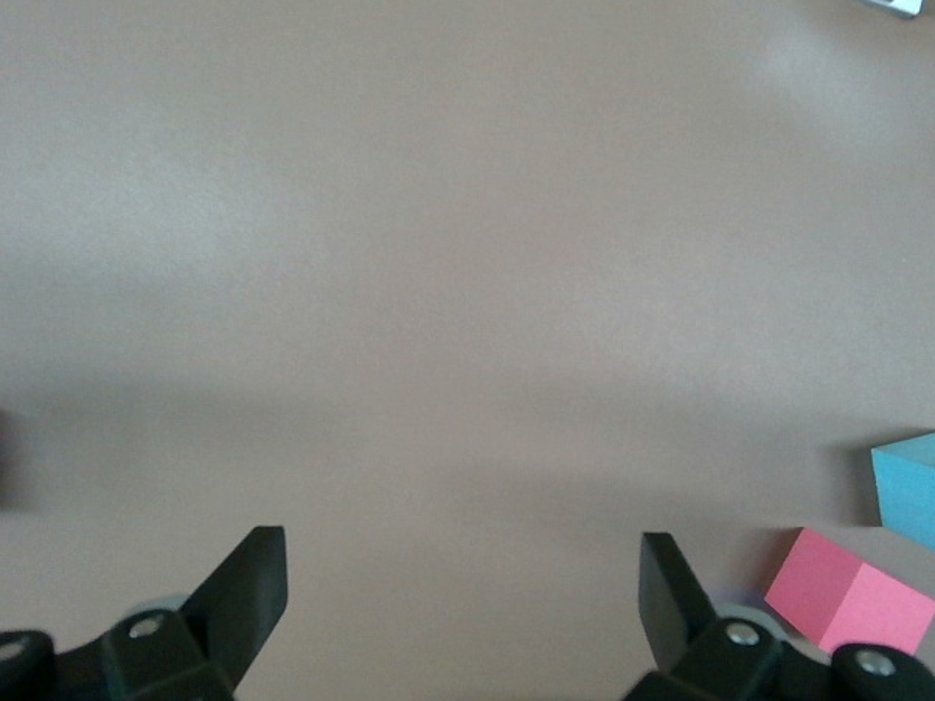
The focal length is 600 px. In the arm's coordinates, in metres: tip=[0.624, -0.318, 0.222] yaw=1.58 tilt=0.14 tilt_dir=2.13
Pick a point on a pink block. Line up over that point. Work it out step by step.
Pink block: at (833, 596)
Where the gripper would land: (444, 426)
Offset right in the image ~ 0.236 m
Offset up in the image ~ -0.105 m
Image right, in the arm's axes = (cos(yaw), sin(yaw)) = (cos(1.58), sin(1.58)) = (-0.009, 1.000)
Image up, in the arm's axes = (-sin(yaw), cos(yaw)) = (-1.000, -0.009)
Move = offset right * image right + offset up * image up = 0.236 * (-0.009, 1.000) + (-0.105) * (-1.000, -0.009) = (0.103, 0.237) m
Target = tip + move = (0.624, -0.318) + (0.103, 0.237) = (0.727, -0.081) m
Distance to move = sqrt(0.103**2 + 0.237**2) = 0.258 m
Lined up to begin with (within 0.02 m)? 0.258 >= 0.02, so no
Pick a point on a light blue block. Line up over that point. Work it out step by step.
Light blue block: at (934, 476)
Where the gripper would land: (444, 426)
Offset right in the image ~ 0.301 m
Offset up in the image ~ -0.033 m
Image right, in the arm's axes = (cos(yaw), sin(yaw)) = (cos(1.58), sin(1.58)) = (-0.009, 1.000)
Image up, in the arm's axes = (-sin(yaw), cos(yaw)) = (-1.000, -0.009)
Move = offset right * image right + offset up * image up = 0.301 * (-0.009, 1.000) + (-0.033) * (-1.000, -0.009) = (0.030, 0.301) m
Target = tip + move = (0.624, -0.318) + (0.030, 0.301) = (0.654, -0.017) m
Distance to move = sqrt(0.030**2 + 0.301**2) = 0.302 m
Lined up to begin with (within 0.02 m)? 0.302 >= 0.02, so no
